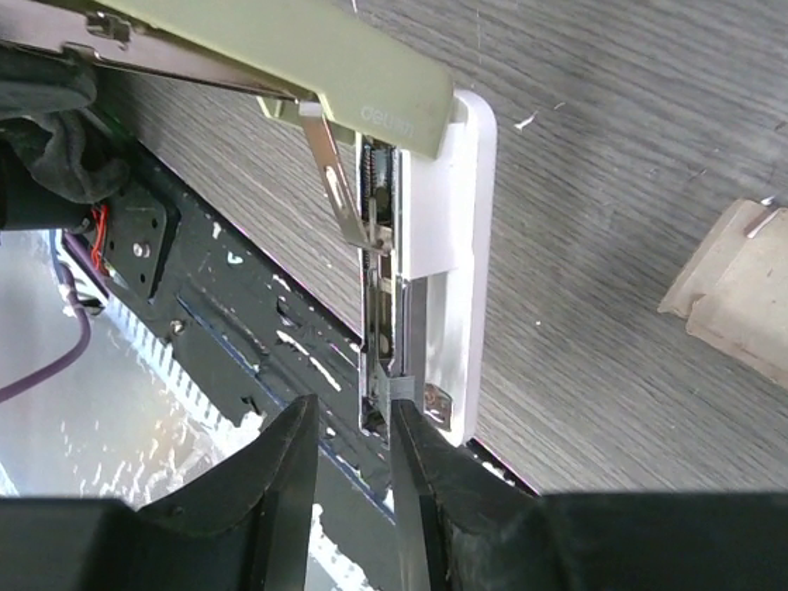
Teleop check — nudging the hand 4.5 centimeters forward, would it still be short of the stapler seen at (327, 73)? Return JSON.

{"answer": false}

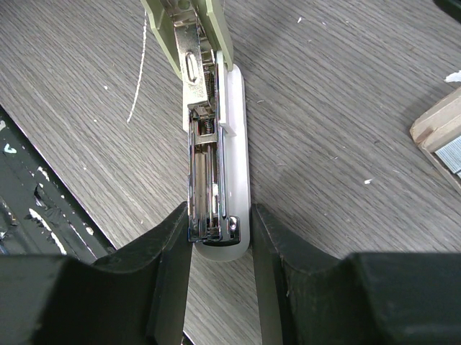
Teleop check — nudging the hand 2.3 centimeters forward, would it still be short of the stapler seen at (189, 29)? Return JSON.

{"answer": true}

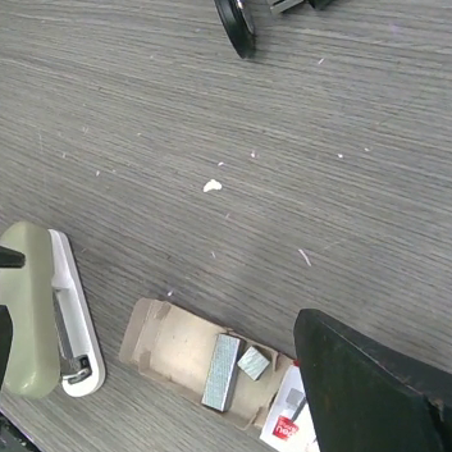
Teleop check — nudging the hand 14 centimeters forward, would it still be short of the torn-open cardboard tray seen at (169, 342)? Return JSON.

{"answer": false}

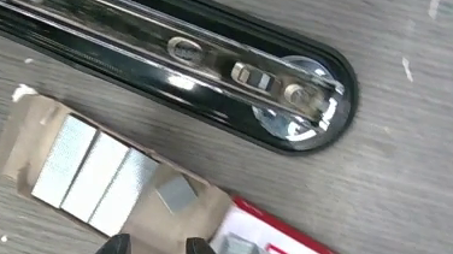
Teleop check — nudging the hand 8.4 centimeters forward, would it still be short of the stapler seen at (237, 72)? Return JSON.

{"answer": false}

